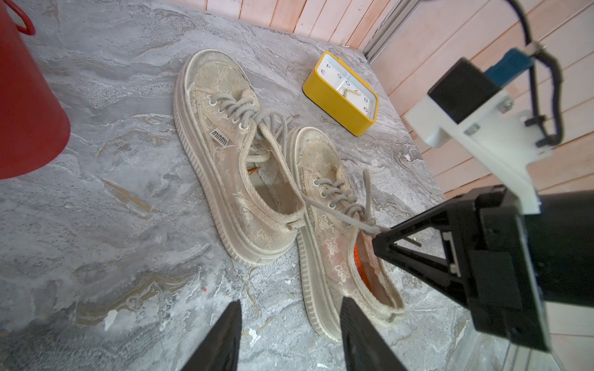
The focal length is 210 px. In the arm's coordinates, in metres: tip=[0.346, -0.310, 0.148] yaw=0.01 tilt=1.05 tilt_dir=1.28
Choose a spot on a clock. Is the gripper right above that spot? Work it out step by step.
Clock: pixel (334, 105)
Spot straight below the gripper: (228, 310)
Gap right in the picture: about 0.135 m
Gap up in the picture: about 0.300 m
Picture right, in the arm's axes = (cos(yaw), sin(yaw)) = (cos(0.01), sin(0.01)) = (1.000, 0.010)
Picture up, in the arm's axes = (-sin(yaw), cos(yaw)) = (-0.010, 1.000)
Move = gap right * picture right + gap up * picture up = 0.135 * (1.000, 0.010) + 0.300 * (-0.010, 1.000) = (0.132, 0.301) m
Goal = tip + move = (0.346, -0.310) + (0.132, 0.301) = (0.478, -0.009) m
Distance to move = sqrt(0.132^2 + 0.301^2) = 0.329 m
Lined up (within 0.02 m)? 0.329 >= 0.02, so no
